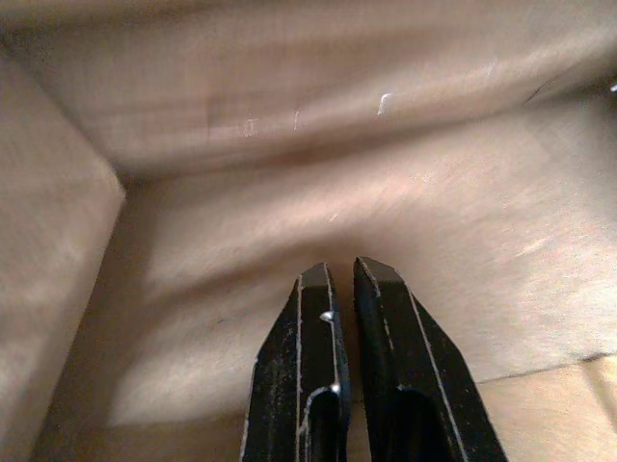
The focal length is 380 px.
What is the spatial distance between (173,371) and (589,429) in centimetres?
9.5

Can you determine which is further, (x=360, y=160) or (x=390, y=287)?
(x=360, y=160)

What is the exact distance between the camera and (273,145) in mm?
121

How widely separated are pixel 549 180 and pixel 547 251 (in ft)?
0.080

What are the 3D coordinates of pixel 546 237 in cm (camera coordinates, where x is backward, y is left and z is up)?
(-10.8, -6.9, -0.2)

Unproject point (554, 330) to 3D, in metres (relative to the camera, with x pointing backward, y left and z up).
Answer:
(-0.098, -0.066, -0.026)

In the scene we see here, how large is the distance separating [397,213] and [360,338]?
45mm

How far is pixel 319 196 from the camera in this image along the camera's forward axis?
0.116 meters

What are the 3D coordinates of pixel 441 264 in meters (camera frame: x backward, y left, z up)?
(-0.105, -0.038, -0.009)

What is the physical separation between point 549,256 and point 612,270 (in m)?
0.017

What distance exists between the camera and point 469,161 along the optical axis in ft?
0.400

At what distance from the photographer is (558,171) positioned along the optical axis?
11.7 cm

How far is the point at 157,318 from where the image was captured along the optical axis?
9.8 cm

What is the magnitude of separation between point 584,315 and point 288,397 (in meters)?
0.086

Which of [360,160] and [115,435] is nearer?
[115,435]

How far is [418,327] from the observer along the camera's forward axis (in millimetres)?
70

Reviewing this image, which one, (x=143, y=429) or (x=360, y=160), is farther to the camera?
(x=360, y=160)

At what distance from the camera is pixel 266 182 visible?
119 mm

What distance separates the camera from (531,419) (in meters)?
0.085

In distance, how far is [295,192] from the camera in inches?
4.61

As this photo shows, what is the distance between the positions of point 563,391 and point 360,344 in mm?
51
